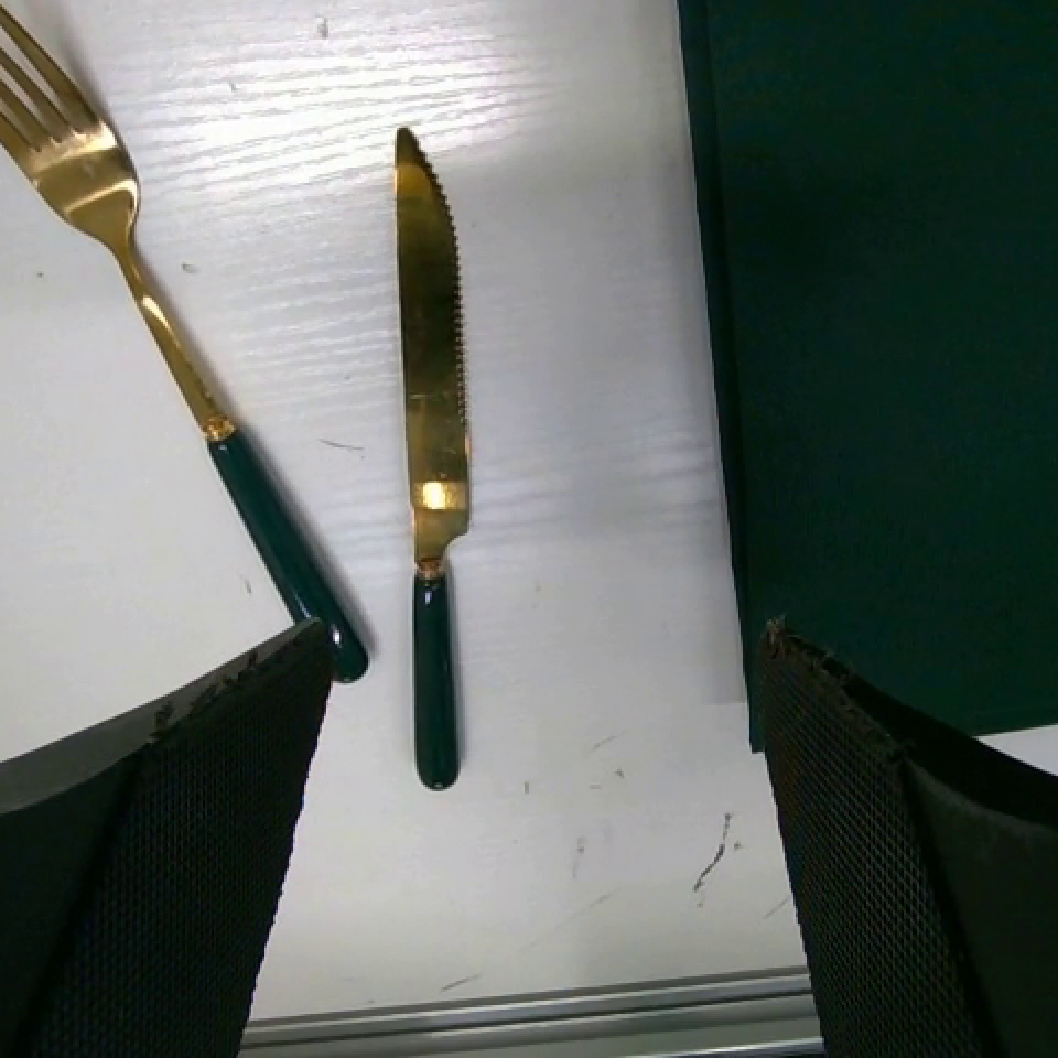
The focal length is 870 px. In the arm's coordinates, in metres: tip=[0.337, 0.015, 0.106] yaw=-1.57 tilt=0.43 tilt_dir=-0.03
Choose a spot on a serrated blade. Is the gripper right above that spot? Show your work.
Serrated blade: at (428, 263)
Going straight down, the gripper lands at: (548, 446)
Error right in the image ≈ -0.028 m
Error up in the image ≈ 0.049 m
Image right, in the arm's axes = (cos(yaw), sin(yaw)) = (cos(-1.57), sin(-1.57)) = (0.001, -1.000)
Image up, in the arm's axes = (-sin(yaw), cos(yaw)) = (1.000, 0.001)
Move = error right × image right + error up × image up = -0.028 × (0.001, -1.000) + 0.049 × (1.000, 0.001) = (0.049, 0.028) m
Goal = tip + move = (0.337, 0.015) + (0.049, 0.028) = (0.386, 0.043) m
Length of the move = √(0.049² + 0.028²) = 0.056 m
Lined up (within 0.02 m)? 0.056 ≥ 0.02, so no
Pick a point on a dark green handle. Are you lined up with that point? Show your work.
Dark green handle: at (300, 583)
Going straight down, the gripper lands at: (548, 446)
Error right in the image ≈ -0.070 m
Error up in the image ≈ -0.039 m
Image right, in the arm's axes = (cos(yaw), sin(yaw)) = (cos(-1.57), sin(-1.57)) = (0.001, -1.000)
Image up, in the arm's axes = (-sin(yaw), cos(yaw)) = (1.000, 0.001)
Move = error right × image right + error up × image up = -0.070 × (0.001, -1.000) + (-0.039) × (1.000, 0.001) = (-0.039, 0.070) m
Goal = tip + move = (0.337, 0.015) + (-0.039, 0.070) = (0.298, 0.085) m
Length of the move = √((-0.039)² + 0.070²) = 0.080 m
Lined up (within 0.02 m)? 0.080 ≥ 0.02, so no
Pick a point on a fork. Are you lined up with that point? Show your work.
Fork: at (40, 120)
Going straight down, the gripper lands at: (548, 446)
Error right in the image ≈ -0.113 m
Error up in the image ≈ 0.081 m
Image right, in the arm's axes = (cos(yaw), sin(yaw)) = (cos(-1.57), sin(-1.57)) = (0.001, -1.000)
Image up, in the arm's axes = (-sin(yaw), cos(yaw)) = (1.000, 0.001)
Move = error right × image right + error up × image up = -0.113 × (0.001, -1.000) + 0.081 × (1.000, 0.001) = (0.081, 0.113) m
Goal = tip + move = (0.337, 0.015) + (0.081, 0.113) = (0.418, 0.128) m
Length of the move = √(0.081² + 0.113²) = 0.139 m
Lined up (within 0.02 m)? 0.139 ≥ 0.02, so no
